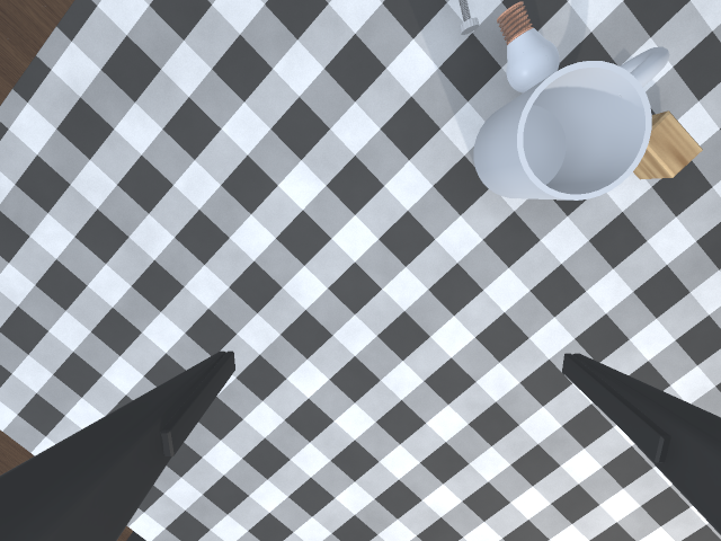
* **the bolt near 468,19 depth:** 22.6 cm
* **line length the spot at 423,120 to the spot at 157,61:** 18.9 cm
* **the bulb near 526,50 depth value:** 21.3 cm
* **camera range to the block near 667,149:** 21.8 cm
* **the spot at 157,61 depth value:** 24.3 cm
